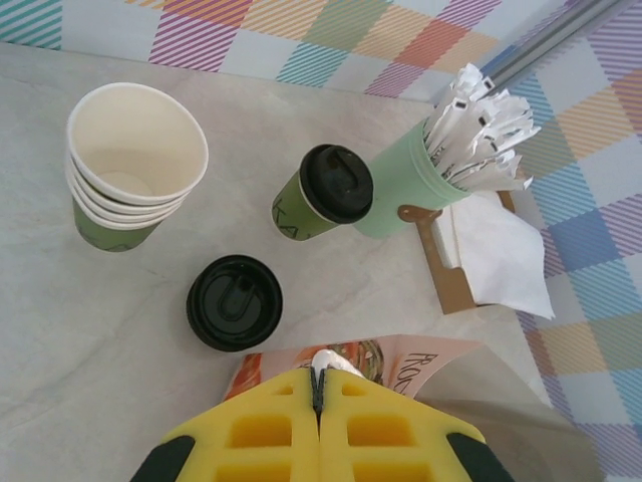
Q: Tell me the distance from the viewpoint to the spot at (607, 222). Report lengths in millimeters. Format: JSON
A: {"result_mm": 642}
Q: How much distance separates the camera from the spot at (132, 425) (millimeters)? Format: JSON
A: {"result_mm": 337}
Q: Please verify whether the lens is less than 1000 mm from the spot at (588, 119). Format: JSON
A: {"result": true}
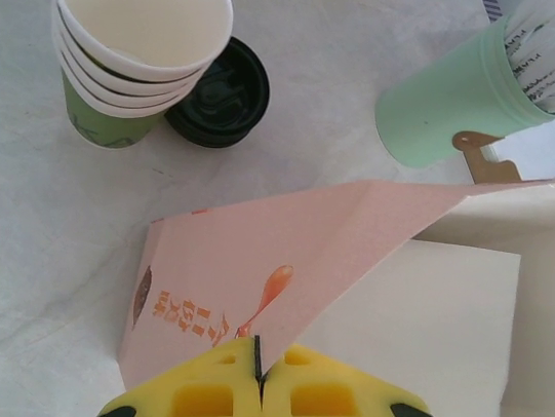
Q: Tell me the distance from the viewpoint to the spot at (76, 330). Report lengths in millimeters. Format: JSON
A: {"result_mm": 284}
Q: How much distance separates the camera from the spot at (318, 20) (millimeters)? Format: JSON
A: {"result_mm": 469}
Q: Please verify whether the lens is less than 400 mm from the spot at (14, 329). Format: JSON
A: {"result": true}
